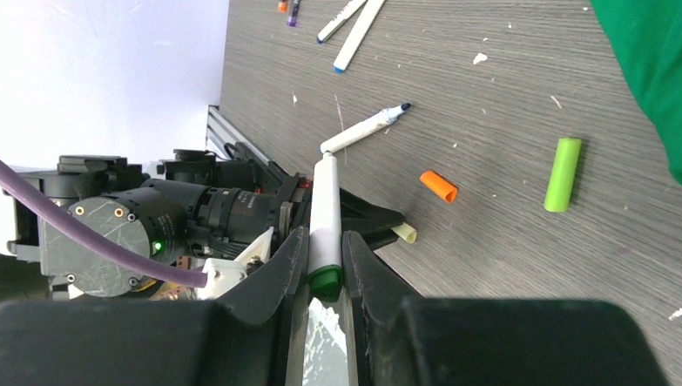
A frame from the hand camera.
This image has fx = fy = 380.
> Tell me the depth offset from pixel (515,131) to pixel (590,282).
Close to -3 centimetres.
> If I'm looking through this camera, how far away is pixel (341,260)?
About 12 centimetres from the camera.
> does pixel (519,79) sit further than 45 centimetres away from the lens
no
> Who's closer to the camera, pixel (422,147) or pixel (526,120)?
That would be pixel (526,120).
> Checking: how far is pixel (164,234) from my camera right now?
The camera is 21 centimetres from pixel (164,234).
